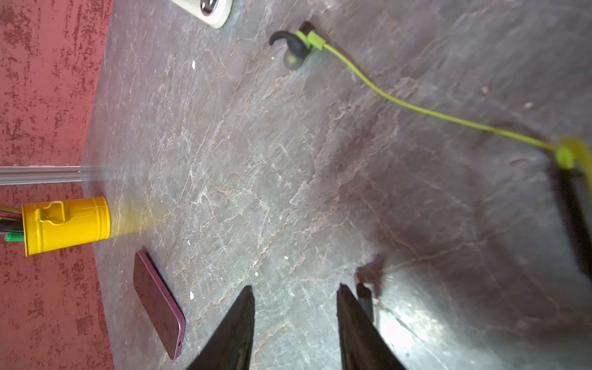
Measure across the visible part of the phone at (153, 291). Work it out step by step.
True size ≈ 14.9 cm
Edges: (135, 254), (181, 346)
Apparent size = sqrt((181 - 135)^2 + (346 - 254)^2) = 103 px
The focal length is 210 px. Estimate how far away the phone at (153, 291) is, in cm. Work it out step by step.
Distance from the camera = focal length * true size / apparent size = 210 * 14.9 / 103 = 30.4 cm
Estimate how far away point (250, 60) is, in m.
0.162
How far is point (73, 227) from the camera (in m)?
0.405
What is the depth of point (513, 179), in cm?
7.9
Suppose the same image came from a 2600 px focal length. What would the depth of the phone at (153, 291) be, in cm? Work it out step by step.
Distance from the camera = focal length * true size / apparent size = 2600 * 14.9 / 103 = 376.1 cm
